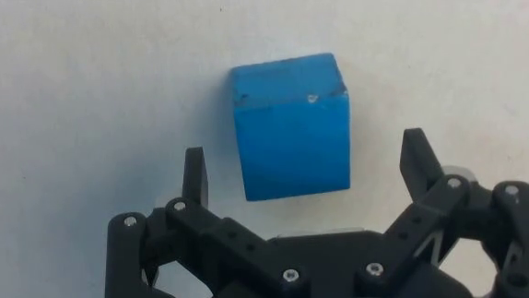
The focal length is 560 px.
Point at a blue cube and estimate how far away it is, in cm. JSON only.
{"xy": [290, 102], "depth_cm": 23.7}
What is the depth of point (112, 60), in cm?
27.9
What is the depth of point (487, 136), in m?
0.305
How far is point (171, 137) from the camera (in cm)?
30.5
